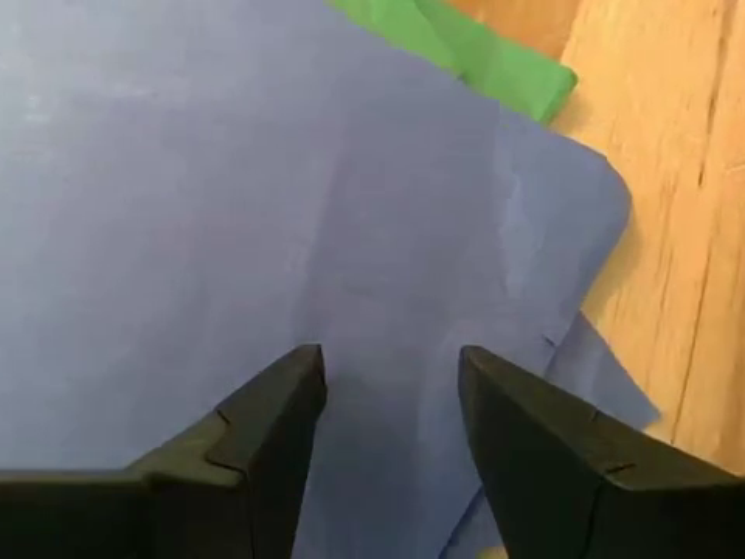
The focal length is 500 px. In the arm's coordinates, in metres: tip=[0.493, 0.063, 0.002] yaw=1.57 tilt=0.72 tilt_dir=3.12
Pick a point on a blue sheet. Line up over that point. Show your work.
Blue sheet: at (72, 202)
Going straight down, the gripper lands at: (383, 377)
Gap right in the image ≈ -0.078 m
Gap up in the image ≈ 0.043 m
Image right, in the arm's axes = (cos(yaw), sin(yaw)) = (cos(1.57), sin(1.57)) = (0.001, 1.000)
Image up, in the arm's axes = (-sin(yaw), cos(yaw)) = (-1.000, 0.001)
Move = gap right × image right + gap up × image up = -0.078 × (0.001, 1.000) + 0.043 × (-1.000, 0.001) = (-0.043, -0.078) m
Goal = tip + move = (0.493, 0.063) + (-0.043, -0.078) = (0.450, -0.015) m
Distance to move = √((-0.043)² + (-0.078)²) = 0.089 m
Lined up already (within 0.02 m)? 0.089 ≥ 0.02, so no
